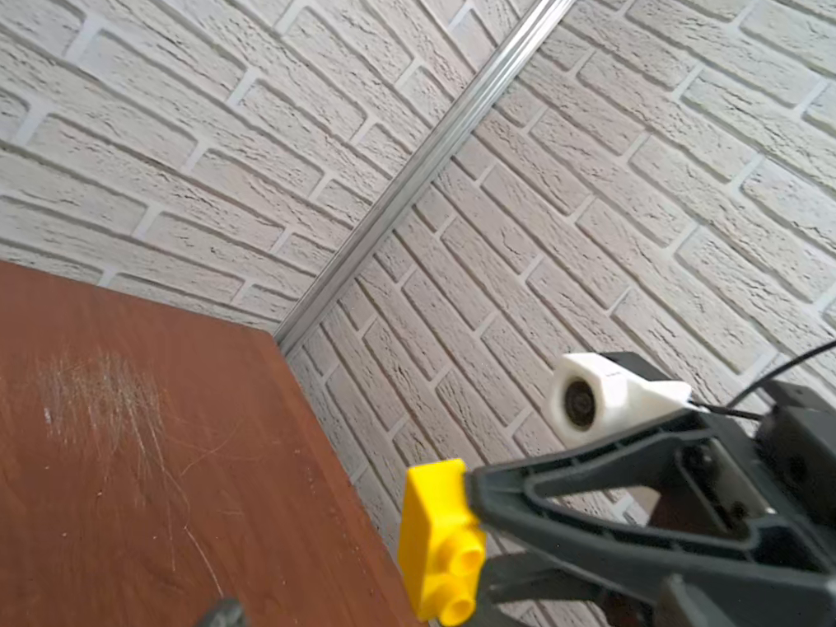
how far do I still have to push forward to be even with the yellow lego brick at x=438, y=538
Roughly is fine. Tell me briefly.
3 cm more.
